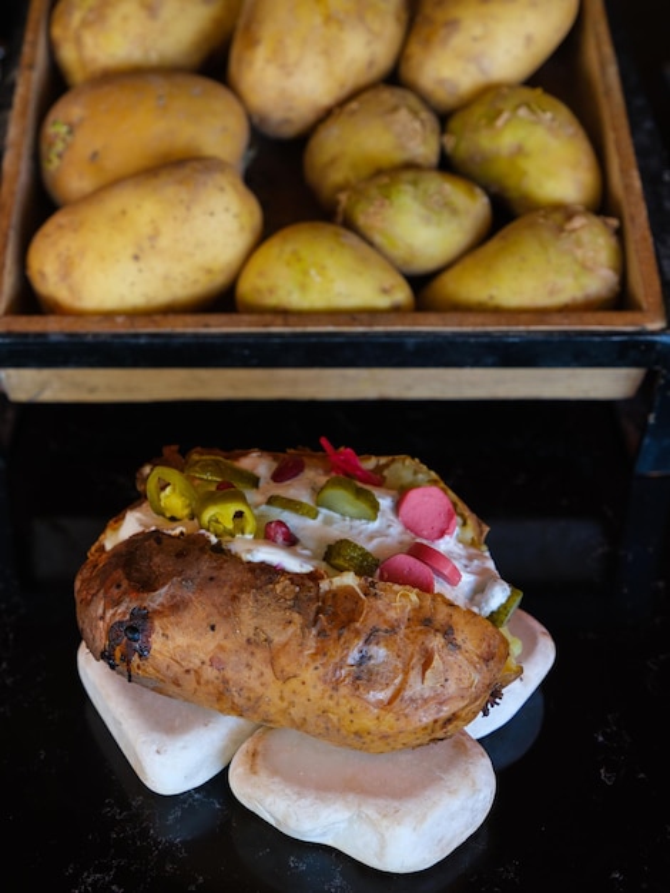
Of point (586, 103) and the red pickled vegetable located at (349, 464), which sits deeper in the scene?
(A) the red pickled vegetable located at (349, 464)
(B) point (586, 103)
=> (B) point (586, 103)
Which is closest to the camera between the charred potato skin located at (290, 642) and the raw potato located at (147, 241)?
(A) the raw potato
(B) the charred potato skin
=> (B) the charred potato skin
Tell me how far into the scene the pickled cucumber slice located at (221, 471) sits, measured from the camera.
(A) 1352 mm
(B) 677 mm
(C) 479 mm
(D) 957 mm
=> (B) 677 mm
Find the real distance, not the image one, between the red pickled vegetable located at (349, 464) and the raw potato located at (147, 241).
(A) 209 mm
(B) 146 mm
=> (B) 146 mm
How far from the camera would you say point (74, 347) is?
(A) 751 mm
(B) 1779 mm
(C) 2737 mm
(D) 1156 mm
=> (A) 751 mm
